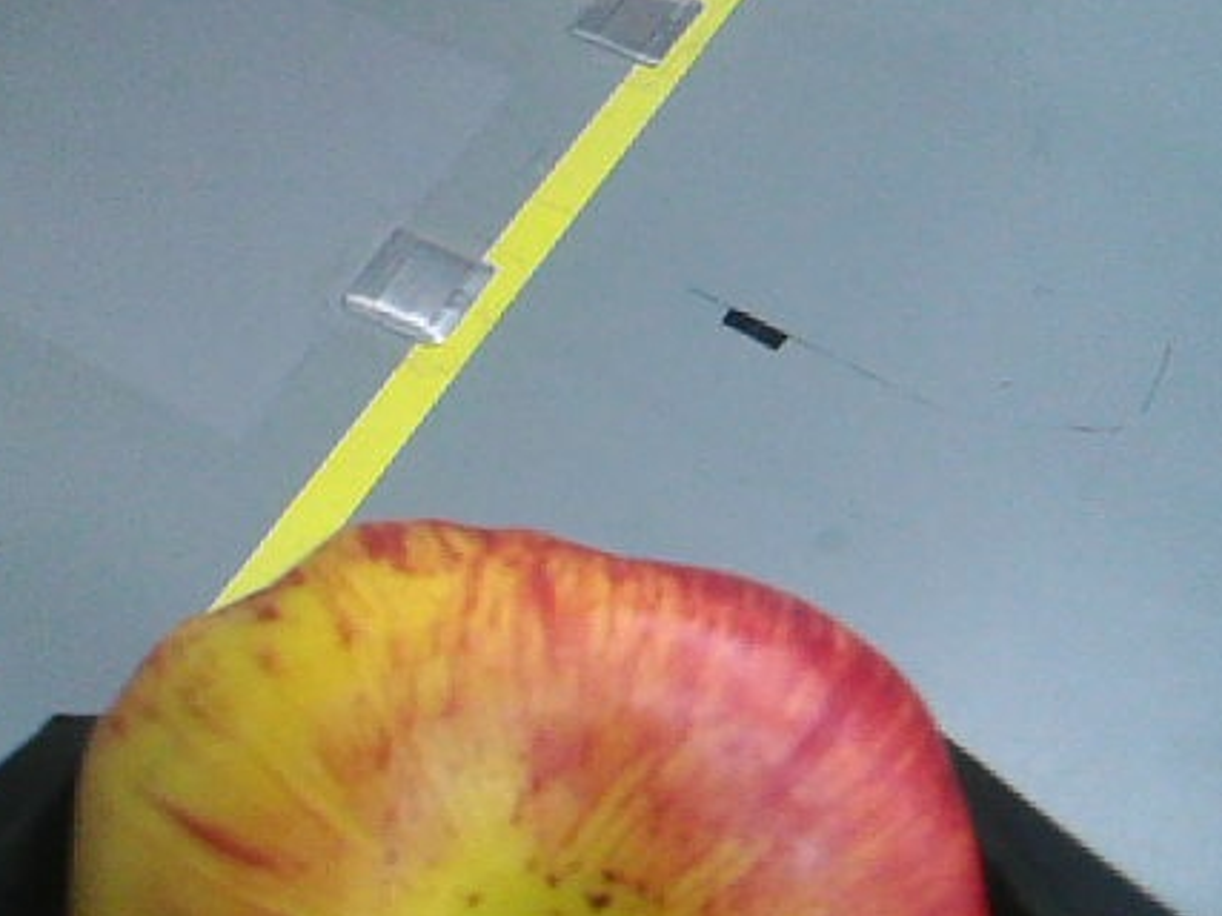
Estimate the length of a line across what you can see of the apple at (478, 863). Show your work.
Actual span ≈ 6.1 cm
Edge pixels: (72, 863), (980, 863)
Span in pixels = 980 − 72 = 908 px
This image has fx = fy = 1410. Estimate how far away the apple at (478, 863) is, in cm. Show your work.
Depth = focal length × actual span ÷ span in pixels = 1410 × 6.1 ÷ 908 = 9.5 cm
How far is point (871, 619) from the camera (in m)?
1.231
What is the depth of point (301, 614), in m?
0.099
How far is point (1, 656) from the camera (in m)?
1.237
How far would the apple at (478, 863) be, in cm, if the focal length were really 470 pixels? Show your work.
Depth = focal length × actual span ÷ span in pixels = 470 × 6.1 ÷ 908 = 3.2 cm
